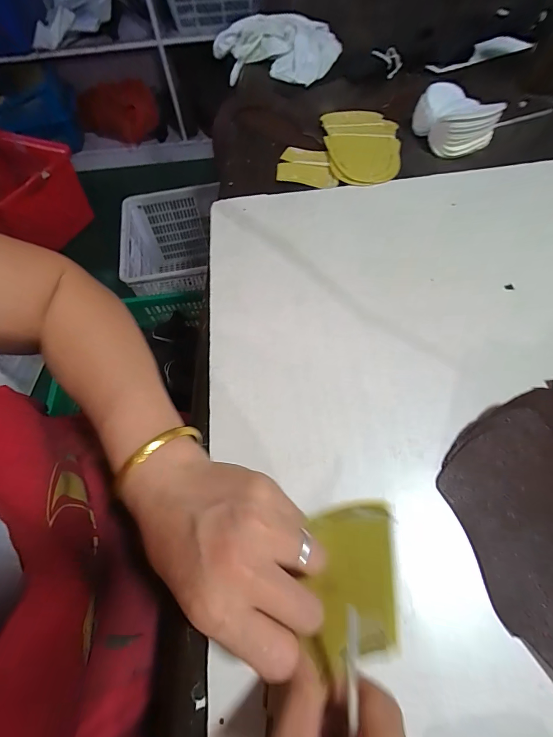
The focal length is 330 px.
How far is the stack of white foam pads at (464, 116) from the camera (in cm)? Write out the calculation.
Endpoints: (414, 109), (492, 138)
Real span ≈ 11.7 cm
Span in the image = √((492 − 414)² + (138 − 109)²) = 83 px
Distance from the camera = focal length × real span / span in the image = 330 × 11.7 / 83 = 46.5 cm
